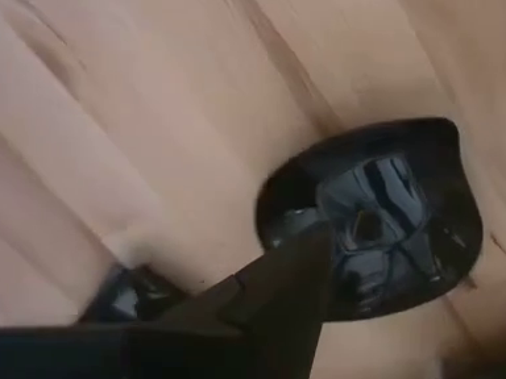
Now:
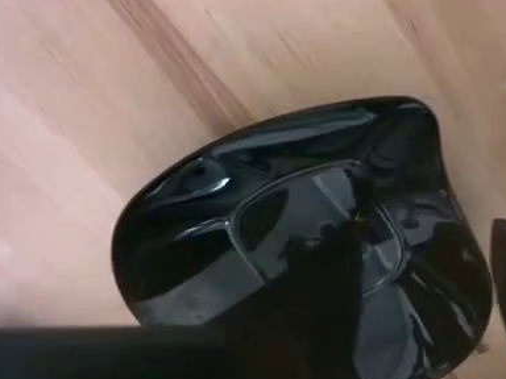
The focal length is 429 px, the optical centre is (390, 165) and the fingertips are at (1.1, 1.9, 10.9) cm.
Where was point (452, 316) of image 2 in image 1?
[456, 245]
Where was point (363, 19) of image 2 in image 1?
[413, 67]
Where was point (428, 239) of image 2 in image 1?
[445, 202]
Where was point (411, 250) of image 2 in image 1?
[434, 209]
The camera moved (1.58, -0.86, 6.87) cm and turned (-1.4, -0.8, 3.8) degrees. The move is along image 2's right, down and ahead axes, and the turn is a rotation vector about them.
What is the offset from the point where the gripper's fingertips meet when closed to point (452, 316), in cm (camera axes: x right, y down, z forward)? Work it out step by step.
In image 1: (456, 245)
Lens distortion: small
Without the rotation = (456, 245) rotated by (1.4, 0.8, -3.8) degrees = (467, 230)
Parallax in y = 230 - 316 = -86 px
Pixels from centre = 230 - 165 = 65 px
Depth = (focal length * move down - pixels from centre * move ahead) / parallax = (429 * (-0.86) - 65 * 6.87) / (-86) = (-368.94 - 446.55) / (-86) = -815.49 / (-86) = 9.5 cm
Right of the camera = (x - centre x) * depth / focal length = (452 - 390) * 9.5 / 429 = 1.4 cm
Down from the camera = (y - centre y) * depth / focal length = (316 - 165) * 9.5 / 429 = 3.3 cm
Offset = (right, down, depth) - fingertips = (1.4, 3.3, 9.5) - (1.1, 1.9, 10.9) = (0.3, 1.4, -1.4) cm
Between the fingers? yes
